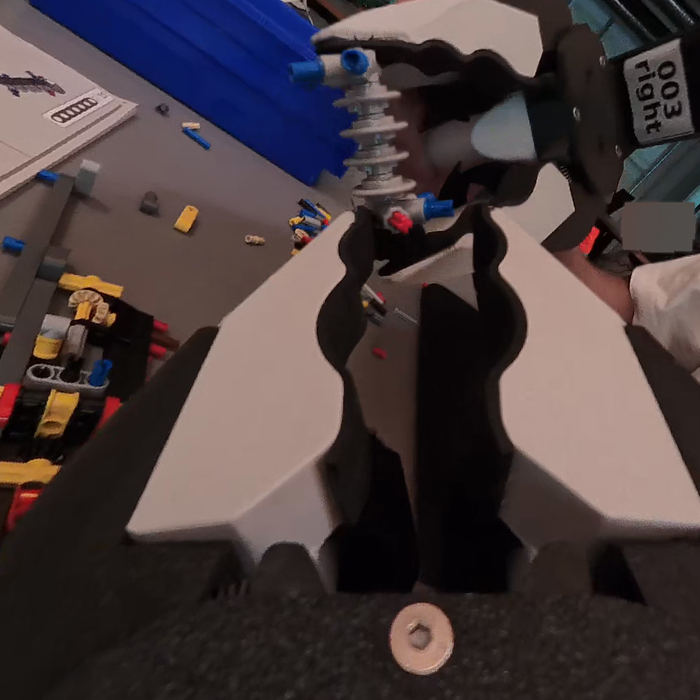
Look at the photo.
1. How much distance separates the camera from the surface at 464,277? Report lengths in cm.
57.0
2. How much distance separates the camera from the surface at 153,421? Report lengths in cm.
8.4
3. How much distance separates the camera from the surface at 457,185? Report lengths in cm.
21.9
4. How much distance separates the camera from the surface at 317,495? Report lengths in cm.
7.3
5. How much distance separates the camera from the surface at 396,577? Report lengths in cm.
24.9
